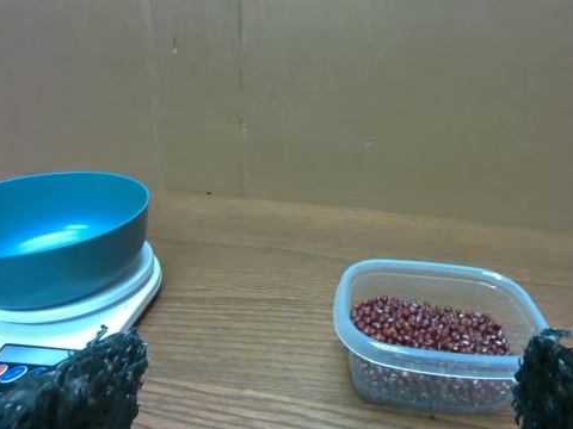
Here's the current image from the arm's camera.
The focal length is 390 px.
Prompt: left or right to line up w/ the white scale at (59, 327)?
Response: left

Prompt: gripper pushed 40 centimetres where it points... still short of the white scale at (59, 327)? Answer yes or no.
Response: No.

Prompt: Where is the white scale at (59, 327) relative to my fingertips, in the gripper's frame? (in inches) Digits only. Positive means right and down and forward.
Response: [-8.9, 5.7, 6.8]

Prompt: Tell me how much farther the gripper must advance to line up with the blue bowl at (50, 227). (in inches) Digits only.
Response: 11.1

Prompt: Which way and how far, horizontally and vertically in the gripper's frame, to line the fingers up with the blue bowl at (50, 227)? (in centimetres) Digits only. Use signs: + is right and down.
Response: [-29.7, 10.8]

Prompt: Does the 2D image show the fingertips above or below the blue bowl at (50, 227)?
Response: Below.

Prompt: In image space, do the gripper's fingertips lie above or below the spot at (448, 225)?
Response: Below.

